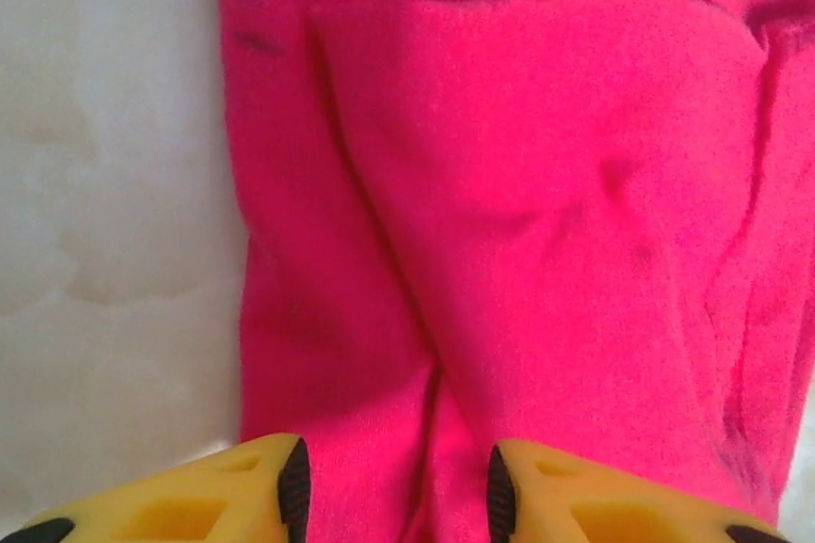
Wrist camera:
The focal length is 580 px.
[request] How much reach is still needed along the approach axis to get level with the pink cloth at 545,140? [centimeters] No need to be exact.
[reply] 3 cm
[request] What's the planar correction from the current tool axis to the pink cloth at 545,140? [centimeters] No need to be exact.
[reply] 3 cm right, then 5 cm up
